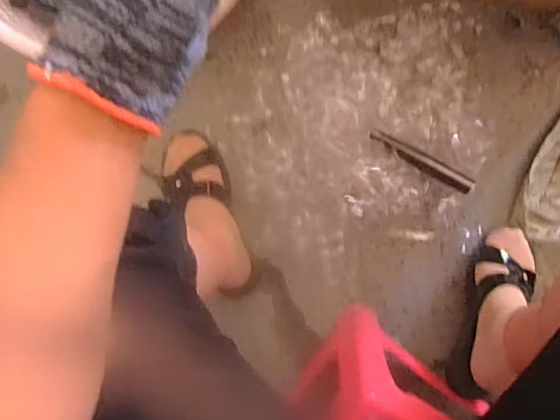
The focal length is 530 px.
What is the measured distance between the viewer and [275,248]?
2.444ft

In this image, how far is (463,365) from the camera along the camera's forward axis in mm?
644

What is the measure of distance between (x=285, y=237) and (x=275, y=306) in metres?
0.102

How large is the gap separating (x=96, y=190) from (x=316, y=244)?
50.7 cm

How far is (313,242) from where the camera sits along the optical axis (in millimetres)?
729

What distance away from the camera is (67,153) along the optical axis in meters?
0.234

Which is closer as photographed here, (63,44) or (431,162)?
(63,44)

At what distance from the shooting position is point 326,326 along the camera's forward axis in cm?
74.8

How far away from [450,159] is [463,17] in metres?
0.204

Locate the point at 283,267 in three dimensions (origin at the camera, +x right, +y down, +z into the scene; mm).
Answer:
(6, 81, 748)

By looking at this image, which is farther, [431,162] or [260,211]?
[260,211]

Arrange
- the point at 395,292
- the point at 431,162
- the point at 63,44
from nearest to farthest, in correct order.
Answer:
1. the point at 63,44
2. the point at 431,162
3. the point at 395,292

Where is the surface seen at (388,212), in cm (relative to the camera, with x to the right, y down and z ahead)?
(15.0, 0.4, 71.9)

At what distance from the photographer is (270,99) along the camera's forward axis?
2.412 feet

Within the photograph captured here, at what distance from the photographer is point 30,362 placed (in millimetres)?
240

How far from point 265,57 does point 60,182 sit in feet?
1.808

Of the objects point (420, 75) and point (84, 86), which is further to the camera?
point (420, 75)

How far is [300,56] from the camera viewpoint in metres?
0.697

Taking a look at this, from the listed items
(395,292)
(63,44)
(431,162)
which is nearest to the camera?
(63,44)

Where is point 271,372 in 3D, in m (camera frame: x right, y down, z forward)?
(-0.012, 0.234, 0.759)

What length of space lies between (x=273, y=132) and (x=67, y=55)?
0.524 m

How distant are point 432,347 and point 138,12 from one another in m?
0.655

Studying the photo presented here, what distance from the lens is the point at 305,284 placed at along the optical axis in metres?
0.745
